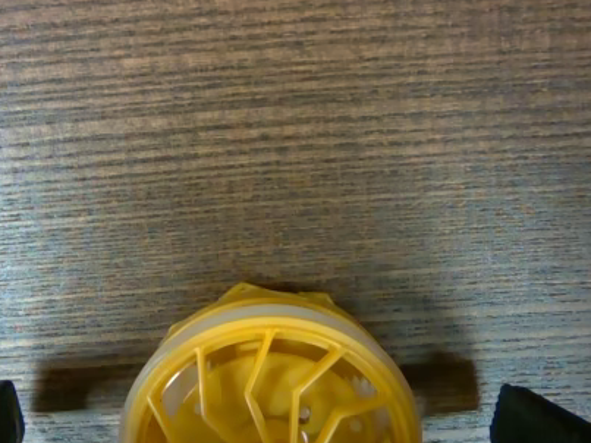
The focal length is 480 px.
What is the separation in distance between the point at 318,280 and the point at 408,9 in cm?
5.9

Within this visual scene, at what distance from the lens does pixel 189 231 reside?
0.099m

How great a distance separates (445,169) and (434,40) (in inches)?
1.04

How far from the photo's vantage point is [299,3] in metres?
0.097

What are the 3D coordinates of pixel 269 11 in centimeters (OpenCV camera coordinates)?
(-0.5, -4.3, 9.7)

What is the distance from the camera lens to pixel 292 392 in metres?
0.079

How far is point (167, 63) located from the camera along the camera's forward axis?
96 mm

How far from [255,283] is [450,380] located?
4.8 cm

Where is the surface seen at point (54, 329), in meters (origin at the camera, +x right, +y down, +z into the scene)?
(-0.052, 0.023, 0.098)

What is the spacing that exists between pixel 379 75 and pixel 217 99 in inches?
1.32

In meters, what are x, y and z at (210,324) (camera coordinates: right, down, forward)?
(-0.014, 0.017, 0.079)

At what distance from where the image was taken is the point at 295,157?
0.327 ft

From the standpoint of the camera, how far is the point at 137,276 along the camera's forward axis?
9.9cm

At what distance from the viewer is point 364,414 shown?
3.24 inches

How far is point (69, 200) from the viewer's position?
0.317ft

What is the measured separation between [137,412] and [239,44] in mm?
73

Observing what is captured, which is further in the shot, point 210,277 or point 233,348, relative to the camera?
point 210,277

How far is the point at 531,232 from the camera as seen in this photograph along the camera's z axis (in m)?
0.105
